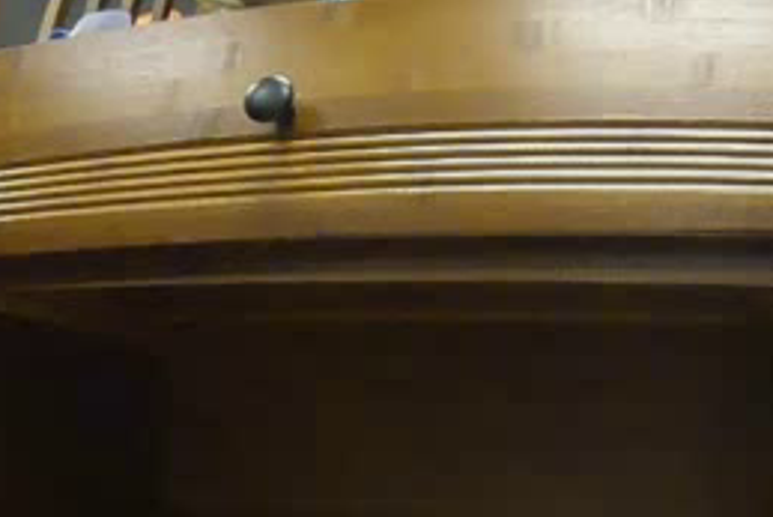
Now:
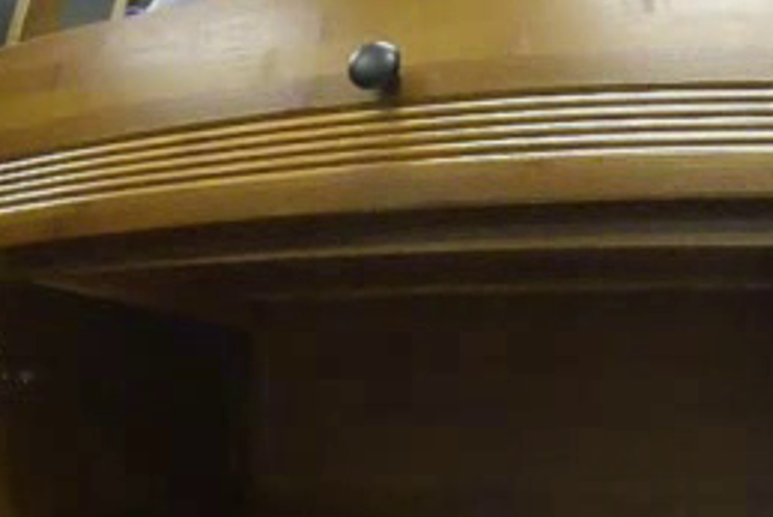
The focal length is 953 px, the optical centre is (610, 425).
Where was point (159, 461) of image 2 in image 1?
[70, 477]
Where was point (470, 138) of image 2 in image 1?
[361, 172]
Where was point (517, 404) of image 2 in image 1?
[420, 429]
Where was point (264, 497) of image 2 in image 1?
[173, 514]
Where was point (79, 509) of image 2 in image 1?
out of view
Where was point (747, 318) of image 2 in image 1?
[647, 348]
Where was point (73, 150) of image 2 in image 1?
out of view
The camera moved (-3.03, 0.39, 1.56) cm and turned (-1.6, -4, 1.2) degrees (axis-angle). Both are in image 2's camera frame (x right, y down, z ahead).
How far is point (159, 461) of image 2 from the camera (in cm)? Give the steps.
Match in image 1: (70, 477)
Lens distortion: too large to triangulate
Estimated depth ≈ 72.2 cm
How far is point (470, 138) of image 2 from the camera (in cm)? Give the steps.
Match in image 1: (361, 172)
Lens distortion: too large to triangulate
Estimated depth ≈ 43.1 cm
